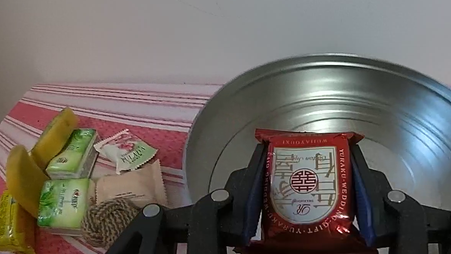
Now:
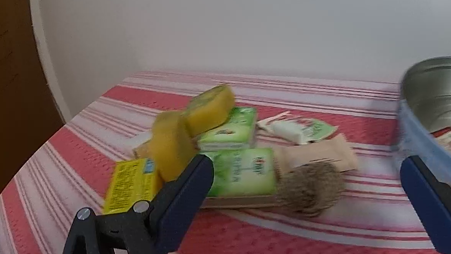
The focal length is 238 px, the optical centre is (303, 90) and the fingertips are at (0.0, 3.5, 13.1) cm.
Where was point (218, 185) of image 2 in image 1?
[50, 216]
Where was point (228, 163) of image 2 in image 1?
[57, 195]
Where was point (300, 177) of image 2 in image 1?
[89, 218]
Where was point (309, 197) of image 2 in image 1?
[97, 239]
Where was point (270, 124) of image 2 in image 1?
[103, 148]
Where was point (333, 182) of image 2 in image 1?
[118, 224]
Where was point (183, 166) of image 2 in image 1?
[29, 197]
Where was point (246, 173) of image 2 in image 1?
[66, 206]
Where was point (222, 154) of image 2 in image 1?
[55, 184]
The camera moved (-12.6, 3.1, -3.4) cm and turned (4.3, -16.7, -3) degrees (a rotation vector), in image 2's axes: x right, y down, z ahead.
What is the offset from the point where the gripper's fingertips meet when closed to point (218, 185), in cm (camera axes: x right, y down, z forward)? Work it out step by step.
Same point in image 1: (50, 216)
Lens distortion: too large to triangulate
Depth ~ 17.9 cm
Right of the camera ~ -7.2 cm
Down from the camera ~ 8.0 cm
Offset = (right, down, depth) - fingertips = (-7.2, 8.0, 17.9) - (0.0, 3.5, 13.1) = (-7.2, 4.5, 4.8) cm
Would closing now pinch that exact spot? no
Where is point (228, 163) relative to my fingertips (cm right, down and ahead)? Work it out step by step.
Same point in image 1: (57, 195)
Lens distortion: too large to triangulate
Depth ~ 19.6 cm
Right of the camera ~ -6.6 cm
Down from the camera ~ 6.5 cm
Offset = (right, down, depth) - fingertips = (-6.6, 6.5, 19.6) - (0.0, 3.5, 13.1) = (-6.6, 3.0, 6.5) cm
Would closing now pinch that exact spot? no
